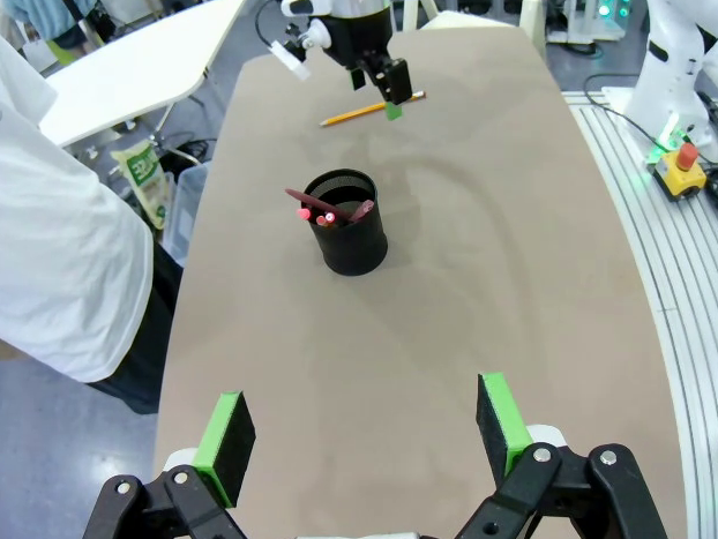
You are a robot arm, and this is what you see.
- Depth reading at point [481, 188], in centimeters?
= 54.0
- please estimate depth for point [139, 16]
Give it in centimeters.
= 338.3
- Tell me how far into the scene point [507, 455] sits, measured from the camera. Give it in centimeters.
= 10.3
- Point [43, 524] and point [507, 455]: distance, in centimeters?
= 221.4
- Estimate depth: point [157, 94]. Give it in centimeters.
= 84.0
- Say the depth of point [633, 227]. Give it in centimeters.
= 61.4
